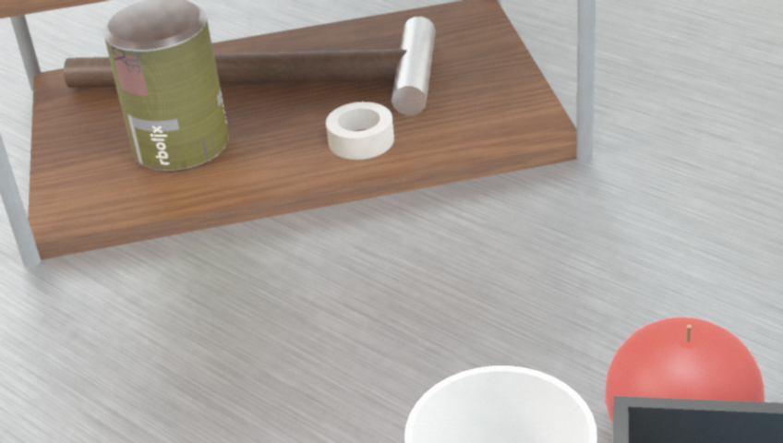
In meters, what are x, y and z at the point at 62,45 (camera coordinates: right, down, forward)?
(-0.299, -0.160, 1.147)

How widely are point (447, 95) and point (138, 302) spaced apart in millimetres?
303

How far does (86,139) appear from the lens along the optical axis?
3.242 feet

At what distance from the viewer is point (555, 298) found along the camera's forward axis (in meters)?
0.816

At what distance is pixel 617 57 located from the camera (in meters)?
1.052

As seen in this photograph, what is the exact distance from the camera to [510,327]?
798mm

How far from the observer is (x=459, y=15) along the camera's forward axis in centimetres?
110.3

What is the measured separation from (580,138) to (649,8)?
0.246m

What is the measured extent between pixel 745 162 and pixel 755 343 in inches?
7.62

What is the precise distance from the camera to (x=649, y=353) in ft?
2.177

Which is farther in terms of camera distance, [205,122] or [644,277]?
[205,122]

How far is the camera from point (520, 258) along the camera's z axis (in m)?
0.851

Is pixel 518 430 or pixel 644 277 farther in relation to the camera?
pixel 644 277

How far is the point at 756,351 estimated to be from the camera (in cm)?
76.3

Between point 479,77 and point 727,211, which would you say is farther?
point 479,77

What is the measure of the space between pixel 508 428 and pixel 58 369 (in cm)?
31.1

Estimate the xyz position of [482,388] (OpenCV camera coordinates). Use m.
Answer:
(0.046, 0.084, 0.635)
